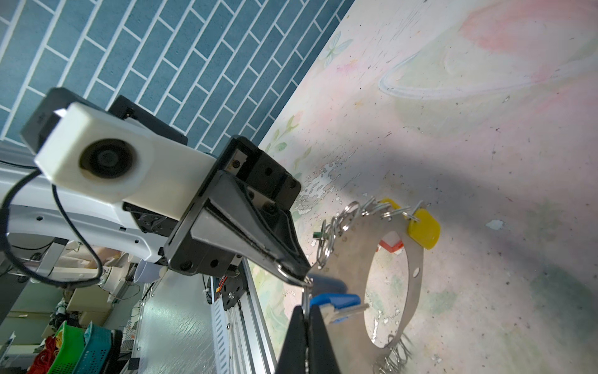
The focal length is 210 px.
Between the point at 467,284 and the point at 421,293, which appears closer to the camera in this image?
the point at 467,284

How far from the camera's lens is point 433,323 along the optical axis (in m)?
0.200

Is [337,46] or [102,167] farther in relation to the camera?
[337,46]

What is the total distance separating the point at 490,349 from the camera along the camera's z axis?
0.170m

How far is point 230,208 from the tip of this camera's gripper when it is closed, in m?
0.065

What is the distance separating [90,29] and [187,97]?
201 mm

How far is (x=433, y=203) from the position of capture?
0.242m

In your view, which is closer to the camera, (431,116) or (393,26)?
(431,116)

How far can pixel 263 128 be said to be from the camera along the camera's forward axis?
0.700 meters

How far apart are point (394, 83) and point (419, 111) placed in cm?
8.5

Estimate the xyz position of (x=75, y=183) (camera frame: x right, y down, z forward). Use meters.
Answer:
(-0.084, -0.004, 0.078)

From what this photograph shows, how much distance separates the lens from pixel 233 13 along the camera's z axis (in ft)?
1.756

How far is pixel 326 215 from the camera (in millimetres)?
347

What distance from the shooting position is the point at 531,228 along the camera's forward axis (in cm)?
18.1

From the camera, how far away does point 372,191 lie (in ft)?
1.002

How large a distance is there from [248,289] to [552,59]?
1.689ft

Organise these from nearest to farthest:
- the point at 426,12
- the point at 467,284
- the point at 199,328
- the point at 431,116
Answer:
1. the point at 467,284
2. the point at 431,116
3. the point at 426,12
4. the point at 199,328

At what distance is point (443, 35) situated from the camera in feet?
1.073

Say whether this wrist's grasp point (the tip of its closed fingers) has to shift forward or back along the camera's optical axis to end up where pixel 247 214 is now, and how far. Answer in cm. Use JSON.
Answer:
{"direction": "forward", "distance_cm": 2.1}

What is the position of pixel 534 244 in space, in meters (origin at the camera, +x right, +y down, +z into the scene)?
(0.192, 0.038, 0.176)

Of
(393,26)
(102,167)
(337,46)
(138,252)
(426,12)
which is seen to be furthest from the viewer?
(337,46)

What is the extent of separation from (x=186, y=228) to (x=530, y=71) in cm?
36.4

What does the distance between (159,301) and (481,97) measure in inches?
36.86

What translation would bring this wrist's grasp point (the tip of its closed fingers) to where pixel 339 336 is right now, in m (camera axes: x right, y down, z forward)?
(0.022, 0.029, 0.032)

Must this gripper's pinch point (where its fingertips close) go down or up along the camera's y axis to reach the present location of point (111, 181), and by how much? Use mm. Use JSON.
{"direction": "up", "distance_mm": 56}

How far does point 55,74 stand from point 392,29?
0.716 metres

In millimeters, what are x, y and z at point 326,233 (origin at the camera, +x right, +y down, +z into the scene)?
(13, 20, 120)
